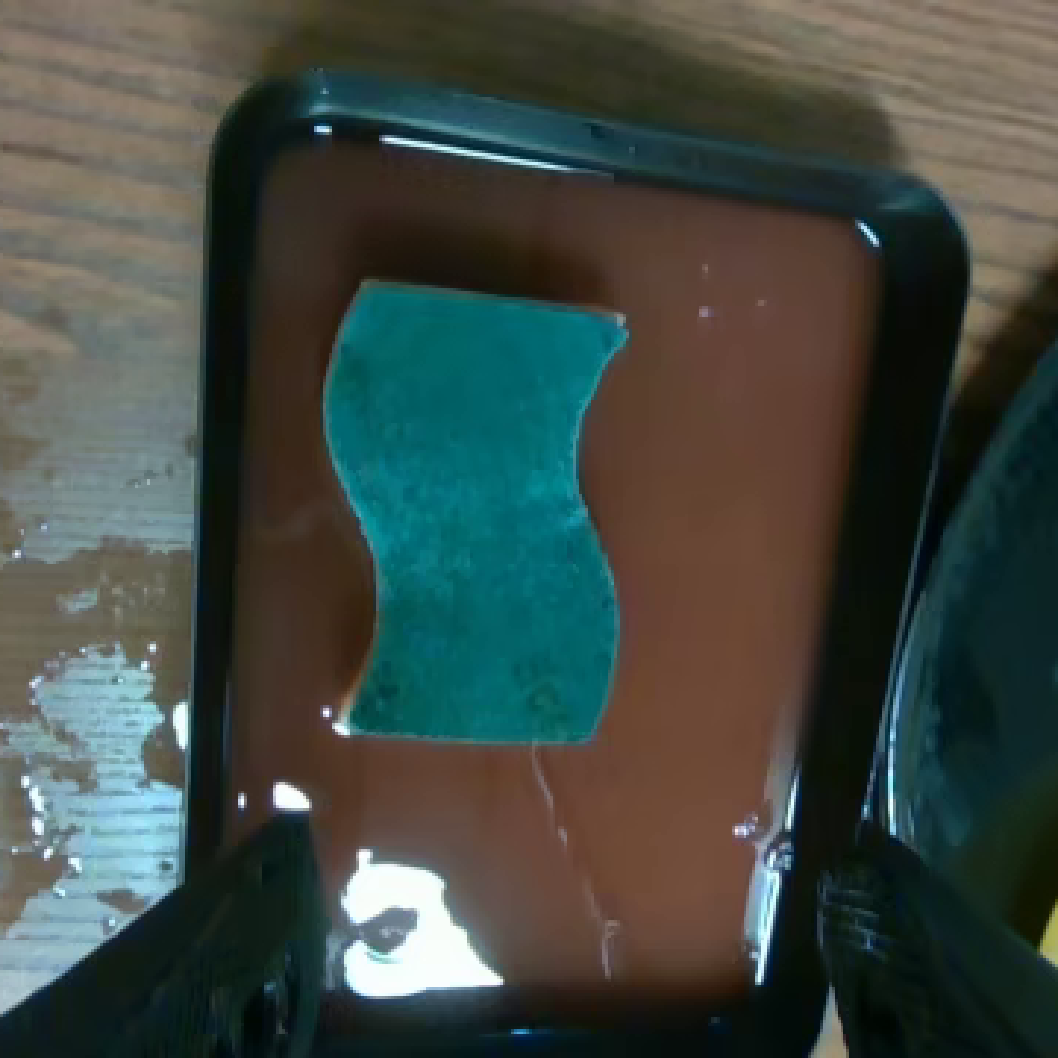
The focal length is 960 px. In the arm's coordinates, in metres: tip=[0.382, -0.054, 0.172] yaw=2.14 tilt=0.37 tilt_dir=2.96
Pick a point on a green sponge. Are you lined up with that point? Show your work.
Green sponge: pixel (465, 368)
Going straight down, the gripper lands at: (415, 549)
Gap right in the image ~ 0.012 m
Gap up in the image ~ 0.045 m
Image right, in the arm's axes = (cos(yaw), sin(yaw)) = (cos(2.14), sin(2.14)) = (-0.539, 0.842)
Image up, in the arm's axes = (-sin(yaw), cos(yaw)) = (-0.842, -0.539)
Move = gap right * image right + gap up * image up = 0.012 * (-0.539, 0.842) + 0.045 * (-0.842, -0.539) = (-0.044, -0.014) m
Target = tip + move = (0.382, -0.054) + (-0.044, -0.014) = (0.338, -0.068) m
Distance to move = sqrt((-0.044)**2 + (-0.014)**2) = 0.046 m
Lined up (within 0.02 m)? 0.046 >= 0.02, so no
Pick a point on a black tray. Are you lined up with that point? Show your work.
Black tray: pixel (362, 107)
Going straight down, the gripper lands at: (415, 549)
Gap right in the image ~ -0.010 m
Gap up in the image ~ 0.106 m
Image right, in the arm's axes = (cos(yaw), sin(yaw)) = (cos(2.14), sin(2.14)) = (-0.539, 0.842)
Image up, in the arm's axes = (-sin(yaw), cos(yaw)) = (-0.842, -0.539)
Move = gap right * image right + gap up * image up = -0.010 * (-0.539, 0.842) + 0.106 * (-0.842, -0.539) = (-0.084, -0.066) m
Target = tip + move = (0.382, -0.054) + (-0.084, -0.066) = (0.298, -0.120) m
Distance to move = sqrt((-0.084)**2 + (-0.066)**2) = 0.107 m
Lined up (within 0.02 m)? 0.107 >= 0.02, so no
